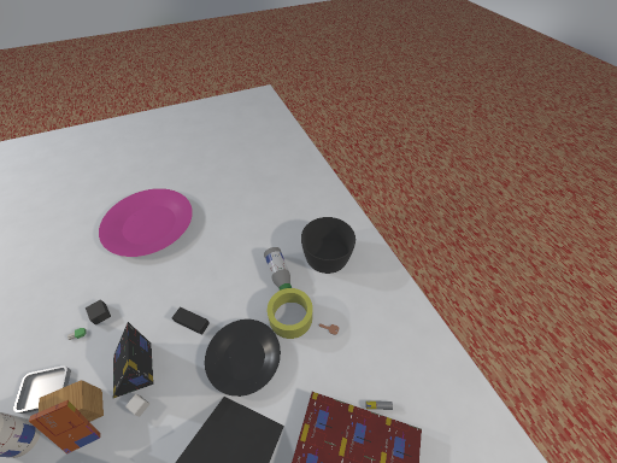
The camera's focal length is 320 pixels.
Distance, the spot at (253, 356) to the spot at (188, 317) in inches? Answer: 7 inches
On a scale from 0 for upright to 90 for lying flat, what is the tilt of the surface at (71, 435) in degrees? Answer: 21°
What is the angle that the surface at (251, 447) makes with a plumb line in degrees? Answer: 61°
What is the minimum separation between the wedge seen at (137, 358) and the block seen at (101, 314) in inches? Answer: 4 inches
